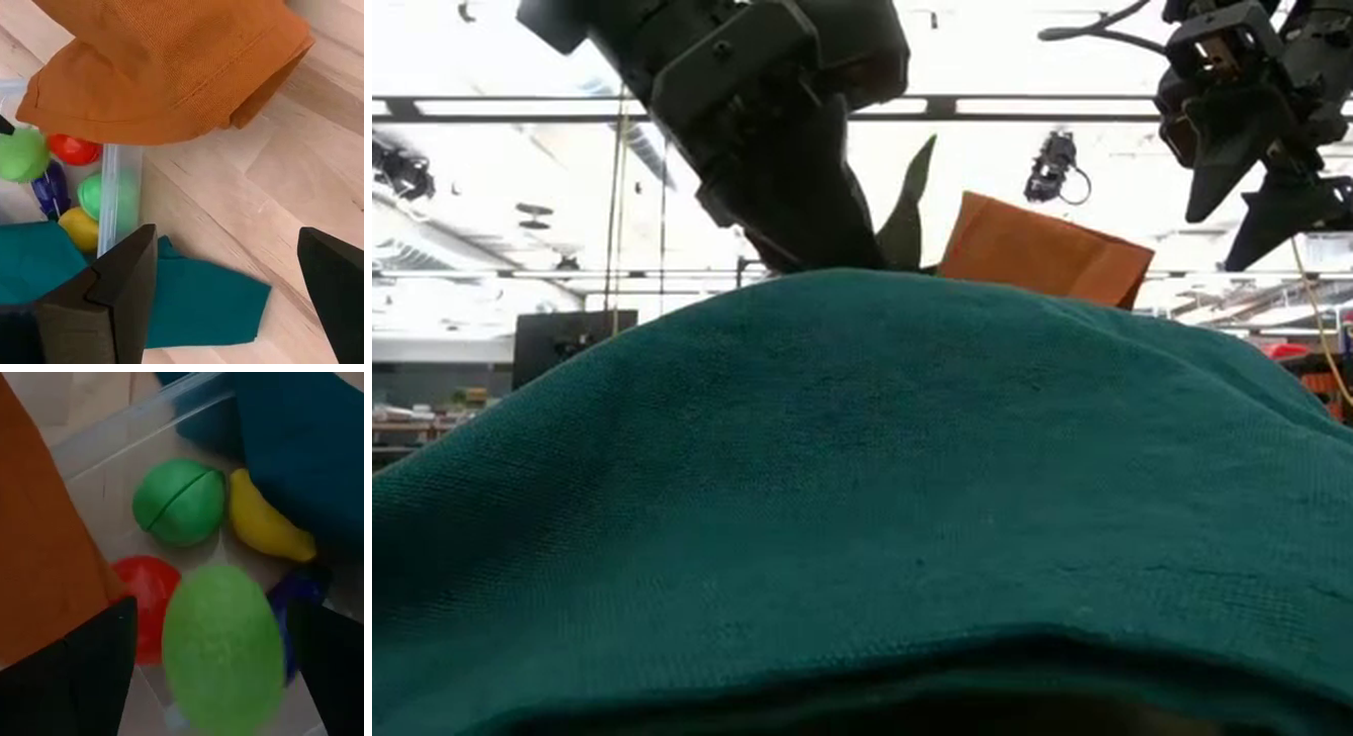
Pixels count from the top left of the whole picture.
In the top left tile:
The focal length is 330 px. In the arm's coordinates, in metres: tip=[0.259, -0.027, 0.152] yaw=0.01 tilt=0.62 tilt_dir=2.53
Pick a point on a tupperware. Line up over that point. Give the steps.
Tupperware: pixel (115, 187)
Going straight down, the gripper lands at: (317, 208)
Error right in the image: about -0.134 m
Error up in the image: about 0.015 m
Image right, in the arm's axes = (cos(yaw), sin(yaw)) = (cos(0.01), sin(0.01)) = (1.000, 0.010)
Image up, in the arm's axes = (-sin(yaw), cos(yaw)) = (-0.010, 1.000)
Move = error right * image right + error up * image up = -0.134 * (1.000, 0.010) + 0.015 * (-0.010, 1.000) = (-0.134, 0.014) m
Target = tip + move = (0.259, -0.027) + (-0.134, 0.014) = (0.125, -0.013) m
Length of the move = sqrt((-0.134)^2 + 0.014^2) = 0.135 m
Lined up before the move (within 0.02 m)? 0.135 >= 0.02, so no
